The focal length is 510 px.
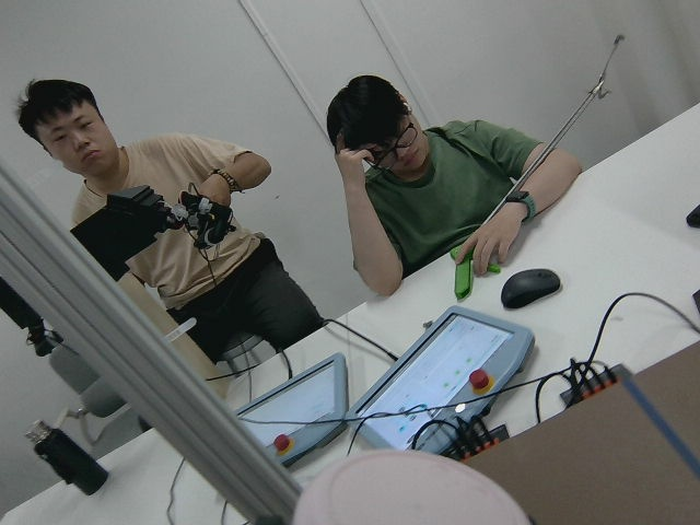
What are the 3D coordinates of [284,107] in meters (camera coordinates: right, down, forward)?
(-0.294, -0.678, 2.237)

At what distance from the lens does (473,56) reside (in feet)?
7.239

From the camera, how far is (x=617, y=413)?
518 millimetres

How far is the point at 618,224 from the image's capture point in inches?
37.01

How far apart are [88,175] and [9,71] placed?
109.5 cm

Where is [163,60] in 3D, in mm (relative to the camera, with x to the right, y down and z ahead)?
(-793, -846, 2134)

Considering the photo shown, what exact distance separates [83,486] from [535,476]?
1.178 m

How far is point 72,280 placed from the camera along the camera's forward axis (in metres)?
0.443

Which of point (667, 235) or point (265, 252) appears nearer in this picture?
point (667, 235)

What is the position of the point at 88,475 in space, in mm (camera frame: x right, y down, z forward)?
(-654, 533, 1253)

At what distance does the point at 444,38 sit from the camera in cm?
217.1

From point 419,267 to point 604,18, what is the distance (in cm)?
167.3

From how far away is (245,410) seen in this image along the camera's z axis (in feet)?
3.647

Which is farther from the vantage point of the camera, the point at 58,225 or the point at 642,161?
the point at 642,161

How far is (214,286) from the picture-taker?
1.570m

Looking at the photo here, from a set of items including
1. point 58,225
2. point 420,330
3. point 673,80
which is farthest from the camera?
point 673,80

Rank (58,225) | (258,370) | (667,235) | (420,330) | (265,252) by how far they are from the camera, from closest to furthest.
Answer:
(58,225), (667,235), (420,330), (258,370), (265,252)

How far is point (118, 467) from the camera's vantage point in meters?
1.311

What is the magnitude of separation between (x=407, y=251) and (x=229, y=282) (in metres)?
0.602

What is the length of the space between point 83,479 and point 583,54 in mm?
2446

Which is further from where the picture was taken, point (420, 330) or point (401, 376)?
point (420, 330)

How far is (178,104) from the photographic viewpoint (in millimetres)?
2199

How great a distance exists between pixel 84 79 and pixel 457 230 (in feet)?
5.838
